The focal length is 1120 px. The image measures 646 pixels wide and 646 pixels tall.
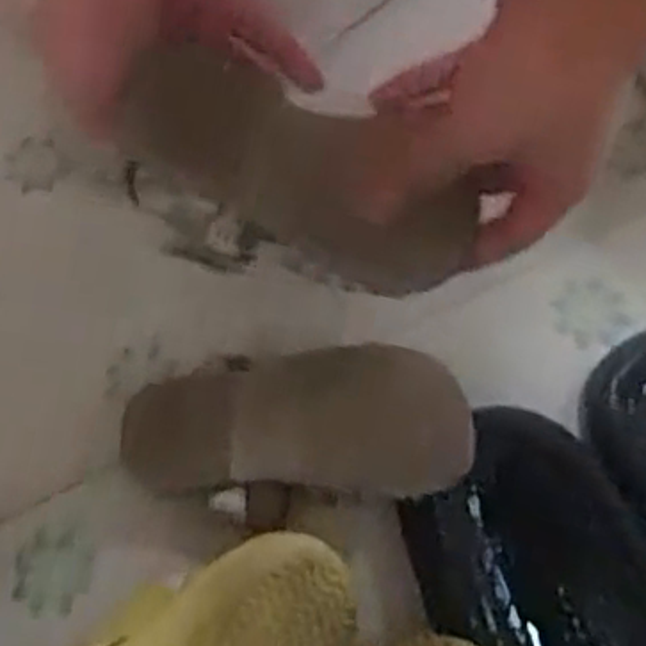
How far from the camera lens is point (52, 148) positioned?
2.065ft

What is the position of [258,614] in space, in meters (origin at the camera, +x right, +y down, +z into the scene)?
(-0.027, 0.121, 0.470)

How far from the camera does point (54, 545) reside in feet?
1.745

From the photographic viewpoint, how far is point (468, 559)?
1.662 ft

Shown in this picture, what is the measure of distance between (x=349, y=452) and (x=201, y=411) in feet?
0.241

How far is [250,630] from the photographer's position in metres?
0.468

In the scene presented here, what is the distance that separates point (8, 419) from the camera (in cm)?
56.2

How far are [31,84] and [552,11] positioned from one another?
353mm

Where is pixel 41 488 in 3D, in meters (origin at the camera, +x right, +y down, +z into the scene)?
(-0.138, 0.081, 0.547)

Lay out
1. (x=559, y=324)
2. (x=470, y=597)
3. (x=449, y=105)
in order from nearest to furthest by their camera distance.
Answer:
(x=449, y=105), (x=470, y=597), (x=559, y=324)

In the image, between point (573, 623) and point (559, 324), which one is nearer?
point (573, 623)

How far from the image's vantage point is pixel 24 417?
0.563 metres

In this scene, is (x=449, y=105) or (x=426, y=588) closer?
(x=449, y=105)

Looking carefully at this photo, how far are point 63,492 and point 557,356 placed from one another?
0.845 ft

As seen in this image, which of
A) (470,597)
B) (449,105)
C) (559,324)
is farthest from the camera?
(559,324)

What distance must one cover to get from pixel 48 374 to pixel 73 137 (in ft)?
0.473

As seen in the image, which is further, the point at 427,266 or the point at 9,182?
the point at 9,182

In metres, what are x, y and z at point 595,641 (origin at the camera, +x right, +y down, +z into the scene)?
(0.119, 0.140, 0.508)

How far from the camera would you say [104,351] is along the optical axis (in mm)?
579

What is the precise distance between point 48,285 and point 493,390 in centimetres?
24.0

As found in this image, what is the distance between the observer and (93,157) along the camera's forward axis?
0.627 metres

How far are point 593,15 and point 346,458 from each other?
8.70 inches

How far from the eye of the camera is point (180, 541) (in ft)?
1.723
